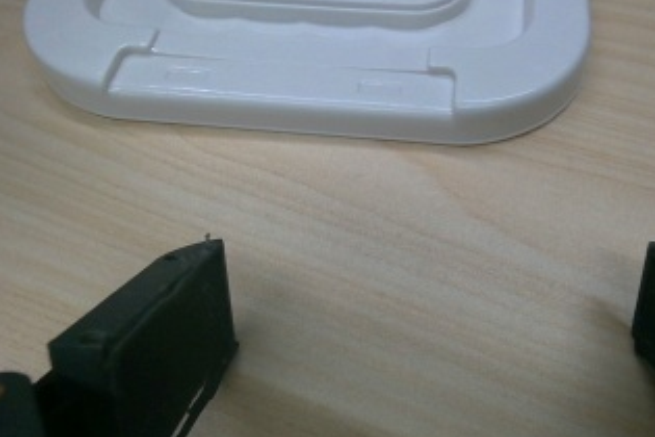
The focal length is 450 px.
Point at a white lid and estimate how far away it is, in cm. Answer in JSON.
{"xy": [437, 61], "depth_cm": 12.1}
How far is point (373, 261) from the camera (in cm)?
10.8
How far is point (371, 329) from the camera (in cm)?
10.0
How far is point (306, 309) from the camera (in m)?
0.102
